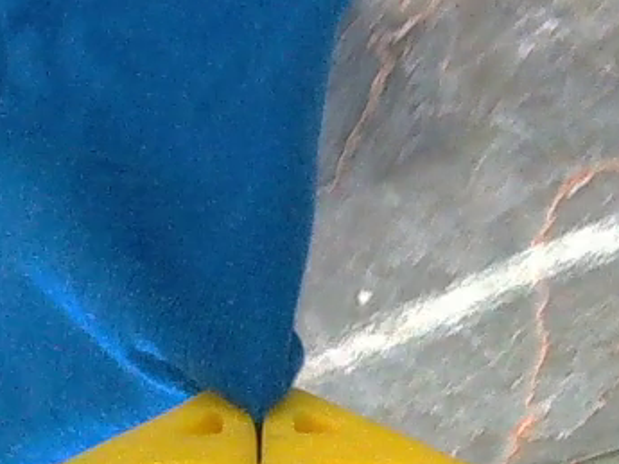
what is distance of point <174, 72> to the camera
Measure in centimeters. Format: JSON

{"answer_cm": 20.4}

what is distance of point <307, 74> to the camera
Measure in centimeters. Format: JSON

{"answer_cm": 18.8}

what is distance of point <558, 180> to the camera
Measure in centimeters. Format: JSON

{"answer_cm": 20.0}

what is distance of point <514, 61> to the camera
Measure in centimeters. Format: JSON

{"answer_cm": 19.1}

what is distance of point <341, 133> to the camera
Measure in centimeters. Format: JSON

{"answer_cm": 21.0}

